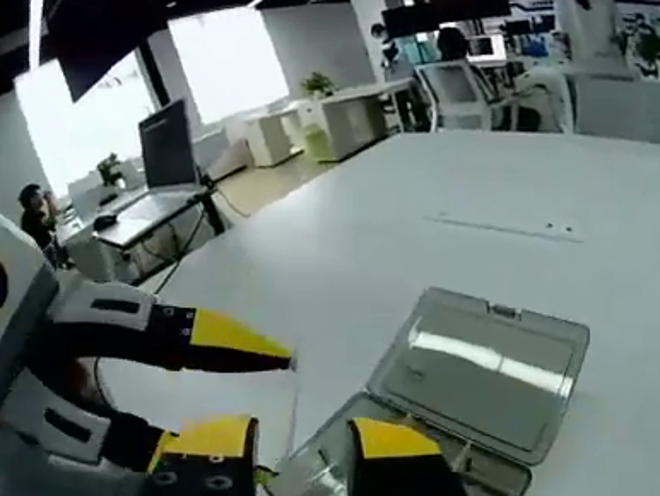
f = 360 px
[request] Which of the two, the surface at (450,212) or the surface at (554,406), is further from the camera? Format: JSON
[reply] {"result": "surface at (450,212)"}
[request] Estimate the camera's range to the surface at (84,430). (in centimetres) Format: JSON
[reply] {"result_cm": 10.4}
[request] Depth difference? the surface at (170,214) vs. the surface at (488,365). (in centimetres) Format: JSON
[reply] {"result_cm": 53.4}
[request] How far is the surface at (298,40) beyond the surface at (556,147) as seen from the camera? (in centimetres) Format: JSON
[reply] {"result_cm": 425.1}
